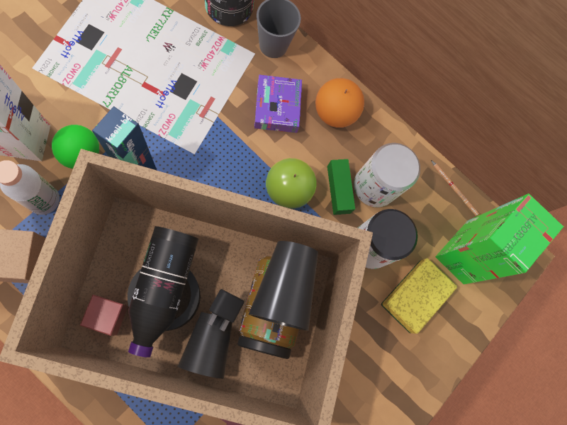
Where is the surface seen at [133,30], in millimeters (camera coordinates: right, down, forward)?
(-253, -307, 854)

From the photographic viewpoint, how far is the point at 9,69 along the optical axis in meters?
0.814

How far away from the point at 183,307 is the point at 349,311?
27.1cm

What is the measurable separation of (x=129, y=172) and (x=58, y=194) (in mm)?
214

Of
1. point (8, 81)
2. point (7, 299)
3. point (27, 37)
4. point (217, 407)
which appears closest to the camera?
point (217, 407)

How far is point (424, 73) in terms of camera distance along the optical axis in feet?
3.391

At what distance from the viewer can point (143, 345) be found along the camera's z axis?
0.661m

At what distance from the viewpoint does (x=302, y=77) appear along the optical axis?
87.4cm

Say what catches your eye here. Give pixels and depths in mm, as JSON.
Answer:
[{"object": "box", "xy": [500, 241], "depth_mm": 660}, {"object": "bottle", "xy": [27, 188], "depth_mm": 669}, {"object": "block", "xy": [341, 187], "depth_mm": 803}, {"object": "cup", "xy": [207, 348], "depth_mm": 690}]

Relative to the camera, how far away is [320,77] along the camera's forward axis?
2.881ft

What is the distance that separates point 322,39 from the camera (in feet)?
3.952

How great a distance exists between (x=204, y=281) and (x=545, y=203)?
29.28 inches

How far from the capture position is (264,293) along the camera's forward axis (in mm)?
635

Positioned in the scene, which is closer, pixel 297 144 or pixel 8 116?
pixel 8 116

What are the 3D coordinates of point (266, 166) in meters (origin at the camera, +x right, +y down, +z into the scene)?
(-0.028, -0.075, 0.829)

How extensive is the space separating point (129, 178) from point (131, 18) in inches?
14.25

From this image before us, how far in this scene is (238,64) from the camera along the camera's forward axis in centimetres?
86.4

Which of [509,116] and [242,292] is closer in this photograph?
[242,292]
